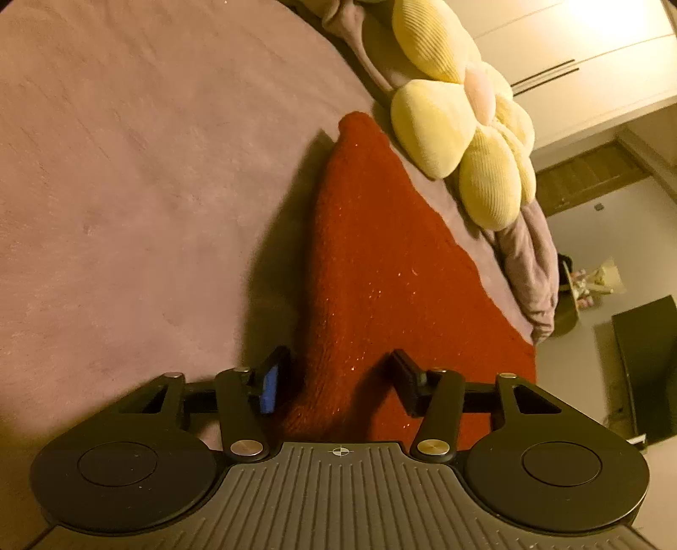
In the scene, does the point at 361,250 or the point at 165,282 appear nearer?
the point at 165,282

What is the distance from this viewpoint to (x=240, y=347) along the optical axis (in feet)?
0.485

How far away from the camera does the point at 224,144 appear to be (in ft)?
0.585

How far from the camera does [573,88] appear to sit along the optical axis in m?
1.308

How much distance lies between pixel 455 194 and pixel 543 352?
6.521 feet

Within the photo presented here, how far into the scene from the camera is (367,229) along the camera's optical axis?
185 mm

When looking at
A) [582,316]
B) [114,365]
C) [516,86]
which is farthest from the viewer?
[582,316]

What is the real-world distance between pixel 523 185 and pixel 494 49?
1.571m

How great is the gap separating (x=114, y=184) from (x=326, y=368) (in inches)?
5.14

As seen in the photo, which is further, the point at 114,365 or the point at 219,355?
the point at 219,355

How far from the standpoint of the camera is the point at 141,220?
12.4 cm

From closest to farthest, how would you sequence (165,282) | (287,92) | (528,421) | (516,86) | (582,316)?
1. (528,421)
2. (165,282)
3. (287,92)
4. (516,86)
5. (582,316)

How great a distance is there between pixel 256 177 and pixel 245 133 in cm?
3.7

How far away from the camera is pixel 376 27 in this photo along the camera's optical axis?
36.9 cm

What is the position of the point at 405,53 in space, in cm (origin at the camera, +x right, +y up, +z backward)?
(10.4, 34.9, -38.9)

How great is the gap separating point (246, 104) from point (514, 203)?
50.0 centimetres

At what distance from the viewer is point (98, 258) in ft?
0.340

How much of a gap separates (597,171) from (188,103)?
396.6 cm

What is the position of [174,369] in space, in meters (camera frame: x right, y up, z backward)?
(-0.070, -0.039, -0.117)

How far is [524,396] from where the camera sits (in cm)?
8.2

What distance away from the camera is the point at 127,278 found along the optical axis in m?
0.113

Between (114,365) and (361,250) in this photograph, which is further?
(361,250)

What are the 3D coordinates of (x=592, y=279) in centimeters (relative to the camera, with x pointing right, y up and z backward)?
(176.5, -0.7, -165.7)
